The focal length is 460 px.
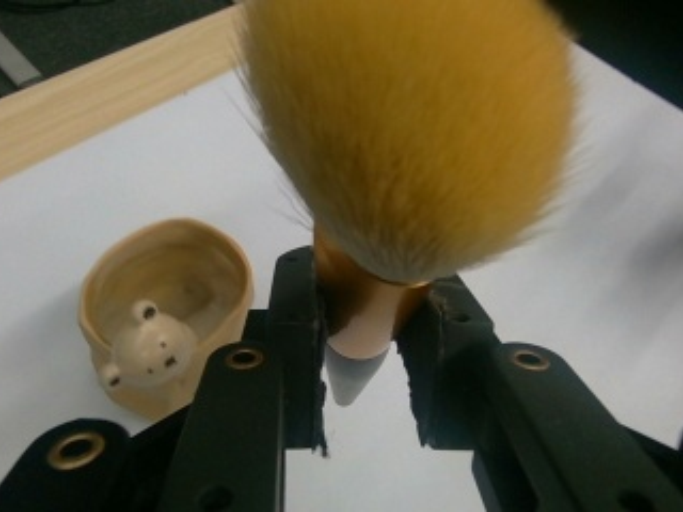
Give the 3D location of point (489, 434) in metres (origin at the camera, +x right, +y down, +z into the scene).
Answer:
(0.022, 0.027, 0.071)

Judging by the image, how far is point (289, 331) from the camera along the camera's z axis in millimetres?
79

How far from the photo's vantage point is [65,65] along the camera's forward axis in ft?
3.929

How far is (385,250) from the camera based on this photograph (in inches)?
2.61

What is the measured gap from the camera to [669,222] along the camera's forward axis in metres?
0.417

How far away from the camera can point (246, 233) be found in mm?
321

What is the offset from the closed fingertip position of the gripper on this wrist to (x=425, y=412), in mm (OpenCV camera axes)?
(11, 20, -31)

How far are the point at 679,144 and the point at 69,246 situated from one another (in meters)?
0.556

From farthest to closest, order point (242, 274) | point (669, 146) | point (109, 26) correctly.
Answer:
point (109, 26) → point (669, 146) → point (242, 274)

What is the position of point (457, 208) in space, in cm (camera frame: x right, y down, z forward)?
(1.5, -0.6, 6.1)

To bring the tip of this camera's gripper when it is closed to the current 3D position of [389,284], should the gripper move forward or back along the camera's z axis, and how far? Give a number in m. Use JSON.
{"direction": "back", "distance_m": 0.034}

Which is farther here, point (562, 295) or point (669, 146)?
point (669, 146)

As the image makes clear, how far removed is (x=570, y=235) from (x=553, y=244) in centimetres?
2.1

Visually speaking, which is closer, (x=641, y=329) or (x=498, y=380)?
(x=498, y=380)

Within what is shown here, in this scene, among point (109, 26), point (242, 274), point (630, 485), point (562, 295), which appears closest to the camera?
point (630, 485)

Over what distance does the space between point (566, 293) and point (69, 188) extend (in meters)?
0.365

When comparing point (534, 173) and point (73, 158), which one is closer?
point (534, 173)

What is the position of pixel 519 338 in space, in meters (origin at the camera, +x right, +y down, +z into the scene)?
(0.123, 0.057, 0.326)

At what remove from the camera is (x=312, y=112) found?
0.058 meters

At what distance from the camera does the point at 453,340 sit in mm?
80

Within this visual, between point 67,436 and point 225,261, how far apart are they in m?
0.178

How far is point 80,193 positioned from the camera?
0.306 metres

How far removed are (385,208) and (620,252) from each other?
39.4 cm

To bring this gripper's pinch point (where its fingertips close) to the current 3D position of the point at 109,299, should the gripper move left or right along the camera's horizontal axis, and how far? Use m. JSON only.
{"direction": "left", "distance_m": 0.115}

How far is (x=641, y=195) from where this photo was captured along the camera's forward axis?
1.408 feet

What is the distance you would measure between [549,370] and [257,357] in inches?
1.77

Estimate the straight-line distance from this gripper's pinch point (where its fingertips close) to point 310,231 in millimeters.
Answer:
224
